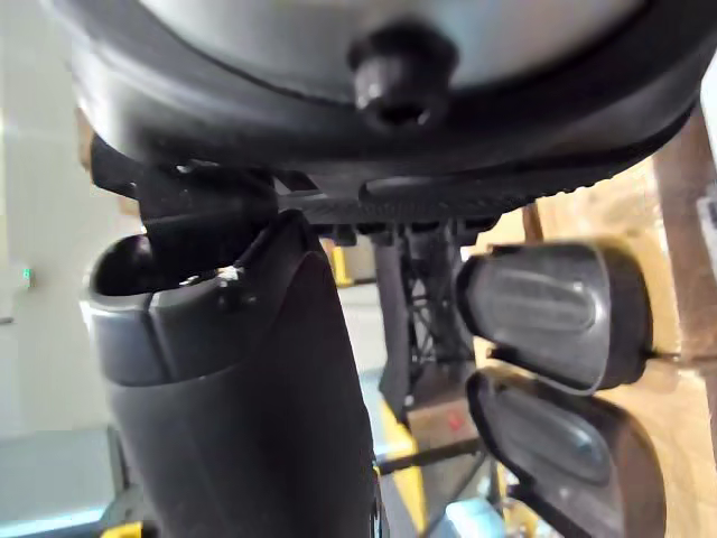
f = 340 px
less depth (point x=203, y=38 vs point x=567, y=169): point x=203, y=38
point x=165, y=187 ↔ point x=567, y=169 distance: 7.5 centimeters
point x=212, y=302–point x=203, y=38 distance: 3.5 centimeters
